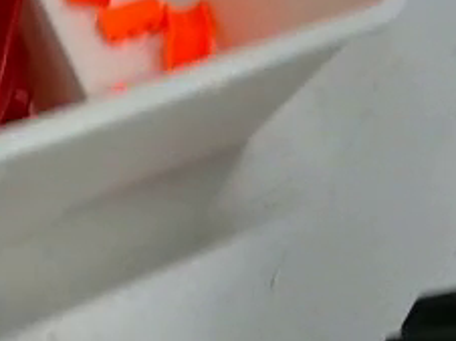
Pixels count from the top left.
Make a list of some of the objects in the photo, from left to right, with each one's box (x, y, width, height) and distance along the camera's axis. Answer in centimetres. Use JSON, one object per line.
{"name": "red toy brick", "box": [2, 34, 32, 91], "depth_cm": 23.0}
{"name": "small orange cube", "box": [161, 0, 55, 71], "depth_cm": 29.3}

